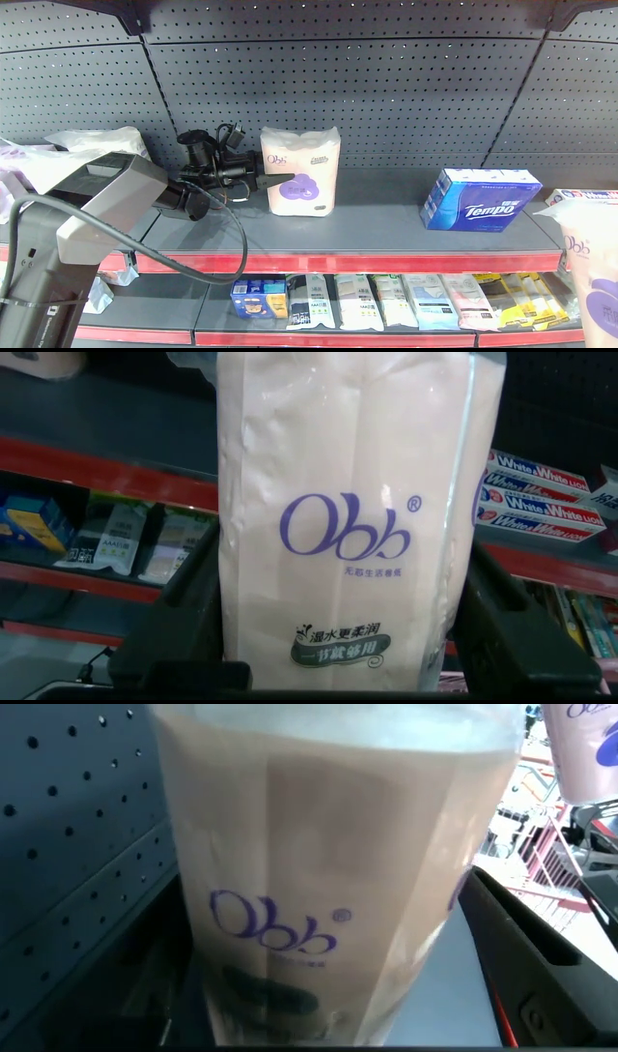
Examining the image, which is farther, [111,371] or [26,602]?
[26,602]

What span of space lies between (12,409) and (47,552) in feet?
1.41

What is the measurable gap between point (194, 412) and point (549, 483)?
0.53 m

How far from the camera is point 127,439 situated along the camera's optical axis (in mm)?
381

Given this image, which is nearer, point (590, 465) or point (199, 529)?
point (590, 465)

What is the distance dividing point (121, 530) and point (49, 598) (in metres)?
0.49

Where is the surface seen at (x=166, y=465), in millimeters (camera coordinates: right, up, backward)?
(-169, 71, -372)

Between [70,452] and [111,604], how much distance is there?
79.6 centimetres

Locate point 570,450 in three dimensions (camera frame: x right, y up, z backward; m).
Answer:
(0.470, 0.134, -0.562)

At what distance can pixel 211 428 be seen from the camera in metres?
0.42

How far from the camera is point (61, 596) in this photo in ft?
3.18

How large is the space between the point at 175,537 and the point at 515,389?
2.521ft

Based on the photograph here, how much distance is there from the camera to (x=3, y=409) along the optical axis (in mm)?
362

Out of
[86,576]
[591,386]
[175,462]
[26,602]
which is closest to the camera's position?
[175,462]

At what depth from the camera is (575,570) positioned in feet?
1.50

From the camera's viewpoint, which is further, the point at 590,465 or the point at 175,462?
the point at 590,465

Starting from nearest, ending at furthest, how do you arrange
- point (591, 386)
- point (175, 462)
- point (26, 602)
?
point (175, 462)
point (591, 386)
point (26, 602)

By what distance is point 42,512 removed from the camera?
1.956 feet

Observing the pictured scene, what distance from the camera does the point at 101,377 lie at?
1.398 ft

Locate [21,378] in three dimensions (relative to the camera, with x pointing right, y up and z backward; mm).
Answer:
(-364, 188, -395)

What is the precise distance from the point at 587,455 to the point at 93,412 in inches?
31.22

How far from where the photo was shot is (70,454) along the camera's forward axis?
35.4 cm

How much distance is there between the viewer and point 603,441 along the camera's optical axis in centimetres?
58.1
